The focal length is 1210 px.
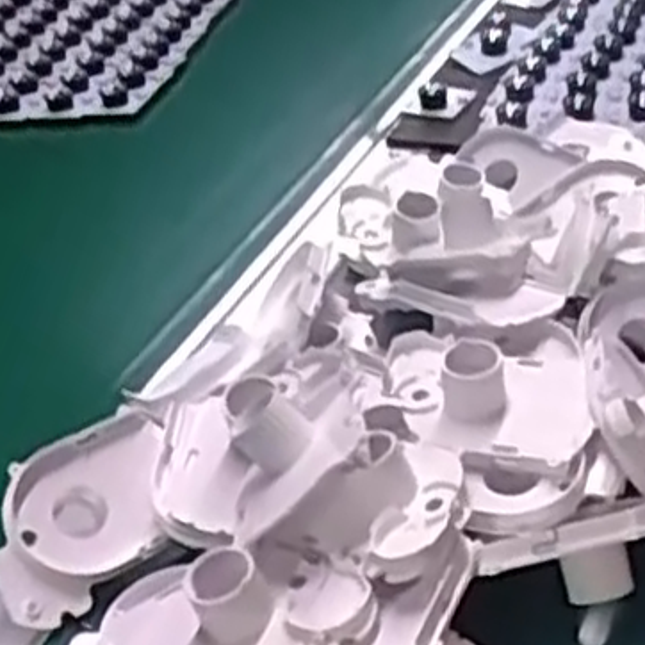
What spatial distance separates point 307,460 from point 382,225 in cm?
21.4

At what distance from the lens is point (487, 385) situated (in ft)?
1.682

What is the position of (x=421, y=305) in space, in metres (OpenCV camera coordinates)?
(0.048, -0.008, 0.580)

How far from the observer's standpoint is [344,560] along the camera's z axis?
0.456m

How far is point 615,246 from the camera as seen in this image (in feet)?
1.964

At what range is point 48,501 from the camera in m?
0.542

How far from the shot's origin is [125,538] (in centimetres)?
54.4

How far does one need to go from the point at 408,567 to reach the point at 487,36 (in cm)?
57.7

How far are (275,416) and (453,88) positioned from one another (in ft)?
1.409

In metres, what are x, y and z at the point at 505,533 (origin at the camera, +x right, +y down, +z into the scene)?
(0.073, 0.084, 0.474)

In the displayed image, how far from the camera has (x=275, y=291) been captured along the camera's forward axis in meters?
0.666

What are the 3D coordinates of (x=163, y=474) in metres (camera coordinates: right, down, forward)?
(-0.071, 0.069, 0.552)

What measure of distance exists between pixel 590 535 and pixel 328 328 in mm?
205

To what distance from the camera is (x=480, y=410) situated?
0.518 m

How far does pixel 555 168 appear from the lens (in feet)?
2.316

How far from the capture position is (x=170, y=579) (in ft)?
1.600
